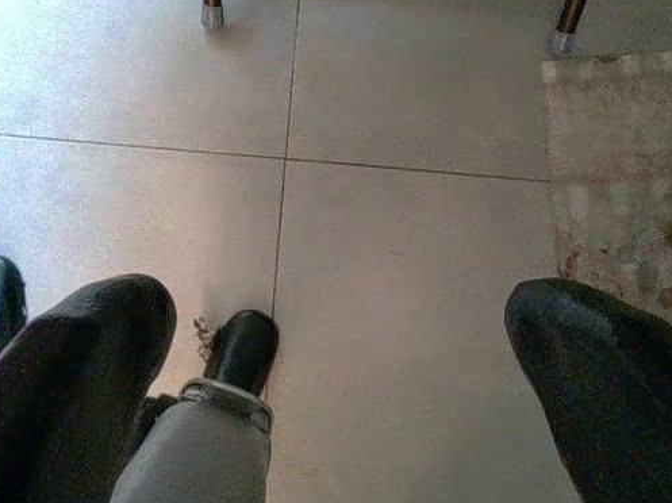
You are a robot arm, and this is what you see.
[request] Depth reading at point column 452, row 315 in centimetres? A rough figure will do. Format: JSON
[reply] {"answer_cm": 66}
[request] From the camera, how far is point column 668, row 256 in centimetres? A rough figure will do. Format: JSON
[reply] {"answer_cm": 69}
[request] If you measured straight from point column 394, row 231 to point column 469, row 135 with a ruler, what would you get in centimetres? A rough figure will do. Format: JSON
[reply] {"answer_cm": 15}
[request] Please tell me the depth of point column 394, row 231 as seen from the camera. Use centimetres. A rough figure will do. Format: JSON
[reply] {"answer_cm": 66}
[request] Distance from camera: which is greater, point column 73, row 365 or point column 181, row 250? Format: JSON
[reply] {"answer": "point column 181, row 250"}
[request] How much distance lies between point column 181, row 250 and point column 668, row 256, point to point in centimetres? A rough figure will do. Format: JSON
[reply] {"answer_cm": 59}
